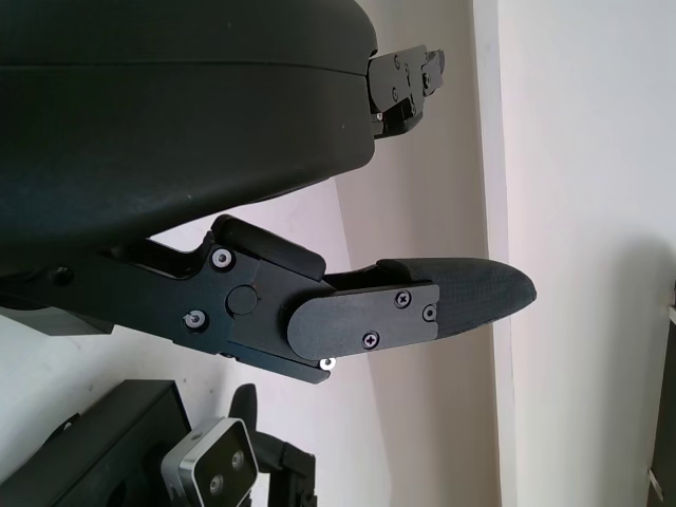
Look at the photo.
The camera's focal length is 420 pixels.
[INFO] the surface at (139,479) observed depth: 18.9cm
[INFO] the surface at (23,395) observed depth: 17.8cm
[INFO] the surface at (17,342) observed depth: 17.7cm
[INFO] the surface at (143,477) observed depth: 19.1cm
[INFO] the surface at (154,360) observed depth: 25.5cm
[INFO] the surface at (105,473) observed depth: 17.0cm
